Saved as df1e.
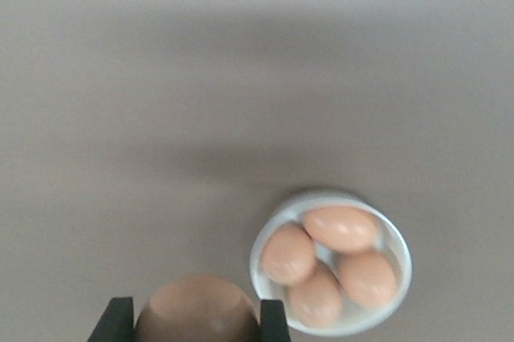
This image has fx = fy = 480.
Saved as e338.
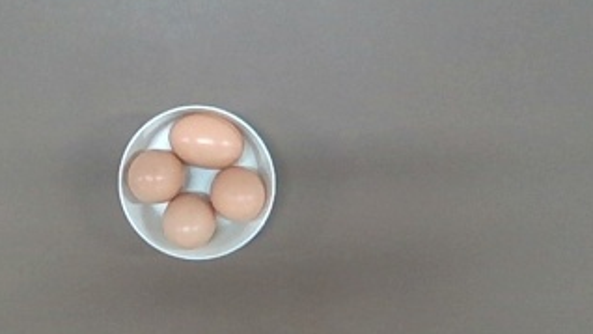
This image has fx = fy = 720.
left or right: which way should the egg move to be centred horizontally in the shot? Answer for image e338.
Right.
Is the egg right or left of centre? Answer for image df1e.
Right.
